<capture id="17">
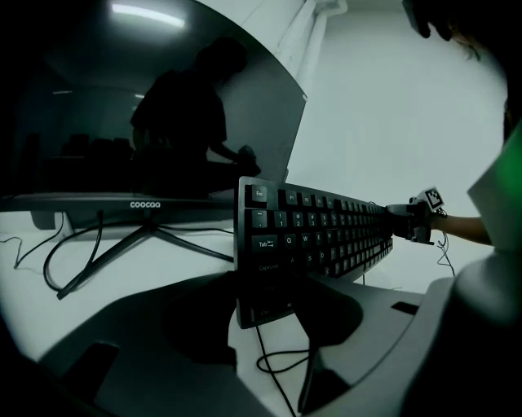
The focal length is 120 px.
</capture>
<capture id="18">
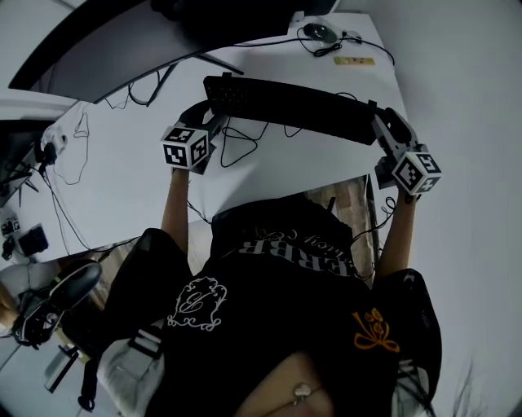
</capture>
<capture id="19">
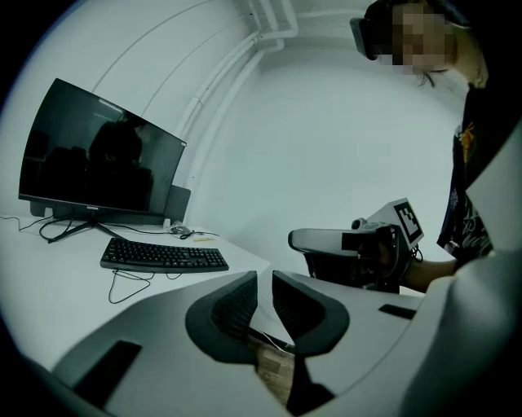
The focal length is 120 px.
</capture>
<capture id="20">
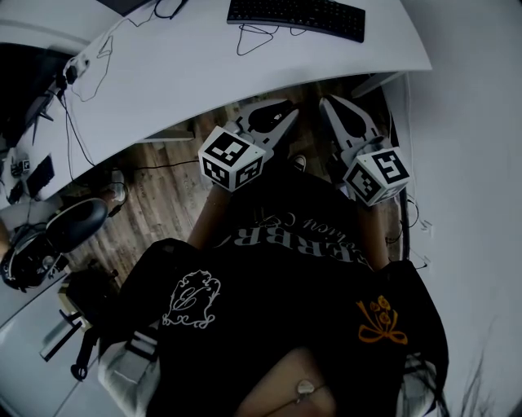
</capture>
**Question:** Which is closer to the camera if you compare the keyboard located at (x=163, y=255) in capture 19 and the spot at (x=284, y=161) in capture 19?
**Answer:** Closer: the keyboard located at (x=163, y=255) in capture 19

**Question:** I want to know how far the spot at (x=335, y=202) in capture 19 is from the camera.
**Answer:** Maybe 612 millimeters.

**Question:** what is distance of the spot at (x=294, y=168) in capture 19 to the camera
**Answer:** The camera is 718 millimeters from the spot at (x=294, y=168) in capture 19.

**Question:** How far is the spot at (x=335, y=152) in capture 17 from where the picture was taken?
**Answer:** Close to 617 millimeters.

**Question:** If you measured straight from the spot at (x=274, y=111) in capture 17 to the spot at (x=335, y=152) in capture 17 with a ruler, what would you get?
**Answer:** Looks like 556 millimeters.

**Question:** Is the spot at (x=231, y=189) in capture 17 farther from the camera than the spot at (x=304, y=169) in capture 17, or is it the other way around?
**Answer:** The more distant is the spot at (x=304, y=169) in capture 17.

